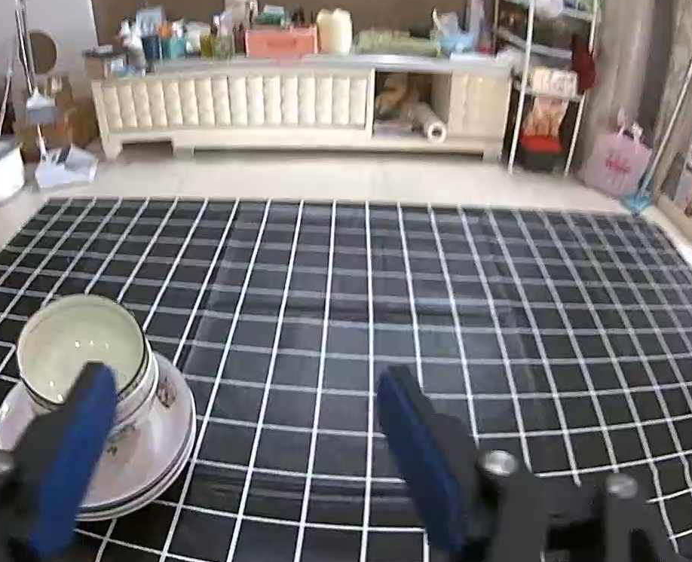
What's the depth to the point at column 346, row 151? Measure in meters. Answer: 1.90m
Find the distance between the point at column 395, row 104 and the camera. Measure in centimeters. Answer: 191cm
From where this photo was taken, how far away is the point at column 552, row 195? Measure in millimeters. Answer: 1733mm
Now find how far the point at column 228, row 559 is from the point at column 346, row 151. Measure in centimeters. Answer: 177cm
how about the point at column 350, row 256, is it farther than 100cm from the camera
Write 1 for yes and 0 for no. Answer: 0
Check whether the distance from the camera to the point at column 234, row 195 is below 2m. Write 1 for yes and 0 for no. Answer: 1
